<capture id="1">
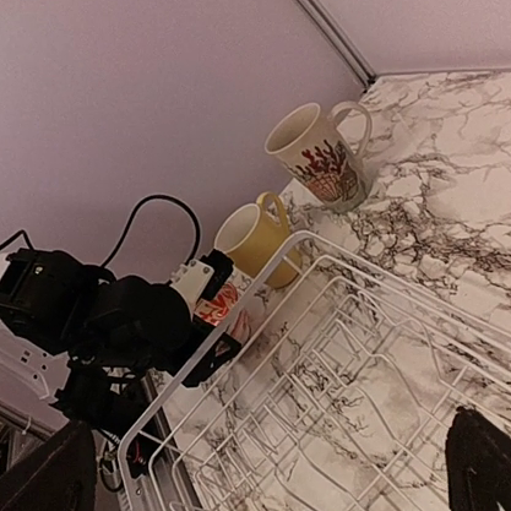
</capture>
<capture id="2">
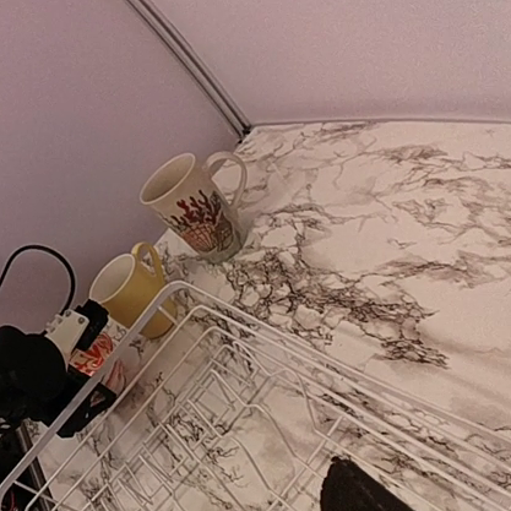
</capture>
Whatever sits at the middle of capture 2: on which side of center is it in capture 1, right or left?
right
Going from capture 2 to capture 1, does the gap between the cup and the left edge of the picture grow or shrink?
grow
